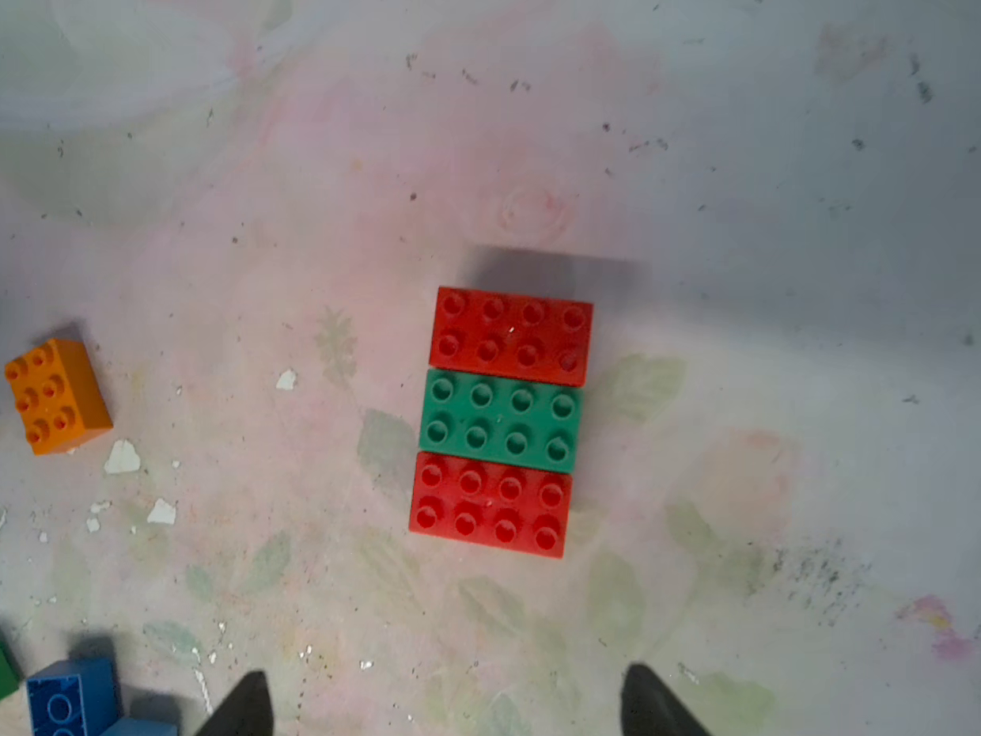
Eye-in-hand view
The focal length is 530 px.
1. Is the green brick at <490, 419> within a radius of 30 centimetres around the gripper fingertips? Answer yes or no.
Yes.
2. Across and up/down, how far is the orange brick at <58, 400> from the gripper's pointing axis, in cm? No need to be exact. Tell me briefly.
It's 19 centimetres to the left and 4 centimetres down.
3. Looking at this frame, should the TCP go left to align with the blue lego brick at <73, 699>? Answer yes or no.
Yes.
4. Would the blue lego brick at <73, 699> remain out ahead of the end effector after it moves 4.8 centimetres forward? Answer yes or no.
Yes.
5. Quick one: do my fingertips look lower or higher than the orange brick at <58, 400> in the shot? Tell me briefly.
The fingertips are lower in the shot.
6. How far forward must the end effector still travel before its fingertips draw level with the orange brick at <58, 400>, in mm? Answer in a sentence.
To be level with the orange brick at <58, 400>, the gripper must still advance 176 millimetres.
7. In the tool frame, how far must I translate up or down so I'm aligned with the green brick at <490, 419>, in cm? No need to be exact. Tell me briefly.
Move 2 centimetres down.
